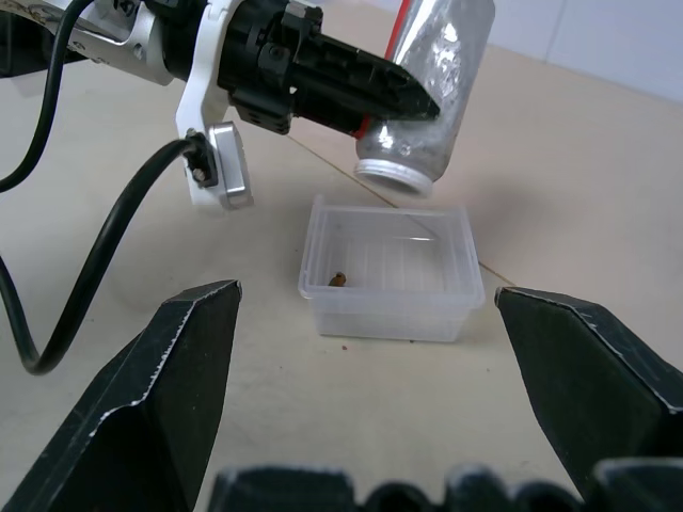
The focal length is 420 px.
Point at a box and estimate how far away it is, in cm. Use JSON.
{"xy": [403, 240], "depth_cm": 32.3}
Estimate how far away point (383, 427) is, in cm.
21.8
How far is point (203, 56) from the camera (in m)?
0.184
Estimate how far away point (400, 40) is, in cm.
21.6
